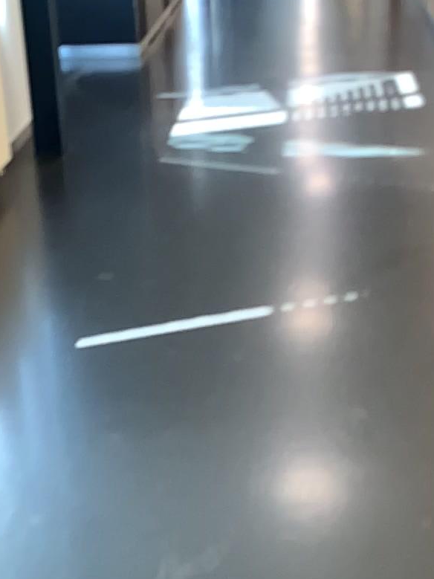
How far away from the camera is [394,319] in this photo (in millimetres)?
3929

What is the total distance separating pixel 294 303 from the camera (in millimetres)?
4094

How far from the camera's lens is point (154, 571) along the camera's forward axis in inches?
104

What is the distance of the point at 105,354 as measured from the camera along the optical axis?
377cm

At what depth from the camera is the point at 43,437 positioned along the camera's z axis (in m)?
3.26

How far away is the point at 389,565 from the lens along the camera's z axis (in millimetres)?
2643

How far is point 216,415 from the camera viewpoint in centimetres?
335

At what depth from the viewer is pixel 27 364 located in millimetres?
3710
